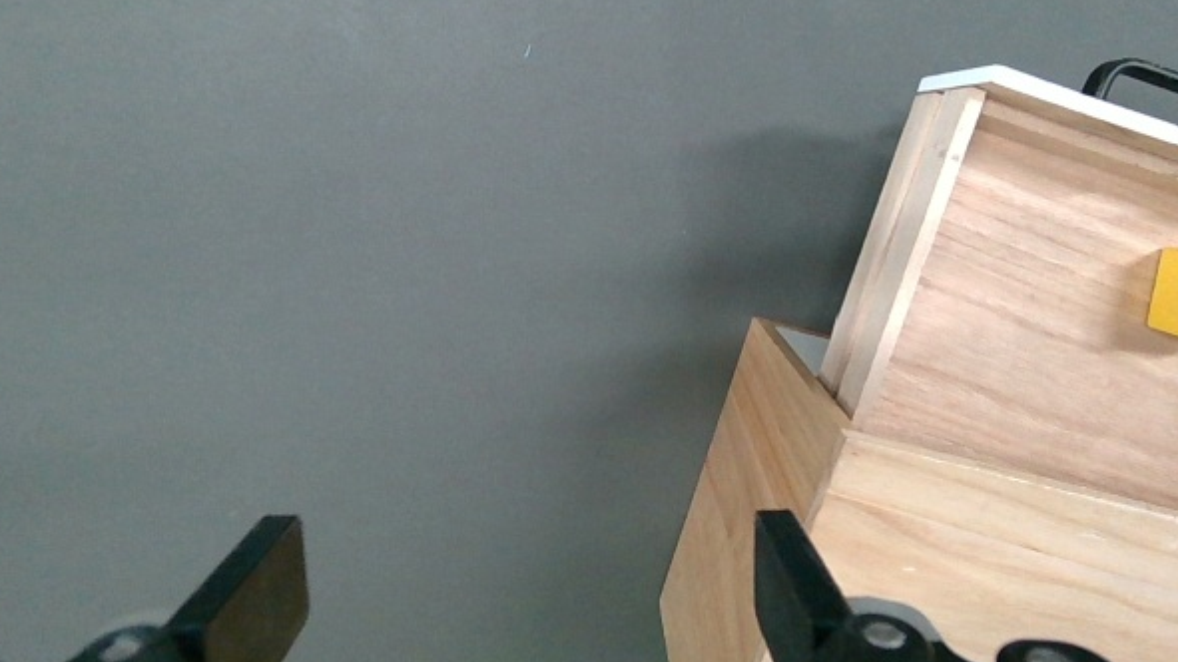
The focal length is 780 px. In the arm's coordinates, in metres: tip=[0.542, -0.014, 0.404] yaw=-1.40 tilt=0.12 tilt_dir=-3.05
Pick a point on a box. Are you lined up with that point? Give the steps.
Box: at (732, 533)
Spot straight below the gripper: (573, 239)
Gap right in the picture ≈ 0.102 m
Gap up in the picture ≈ -0.179 m
Picture right, in the arm's axes = (cos(yaw), sin(yaw)) = (cos(-1.40), sin(-1.40)) = (0.170, -0.985)
Picture up, in the arm's axes = (-sin(yaw), cos(yaw)) = (0.985, 0.170)
Move = gap right · picture right + gap up · picture up = 0.102 · (0.170, -0.985) + (-0.179) · (0.985, 0.170) = (-0.159, -0.131) m
Target = tip + move = (0.542, -0.014) + (-0.159, -0.131) = (0.383, -0.145) m
Distance to move = √((-0.159)² + (-0.131)²) = 0.206 m
Lined up (within 0.02 m)? 0.206 ≥ 0.02, so no
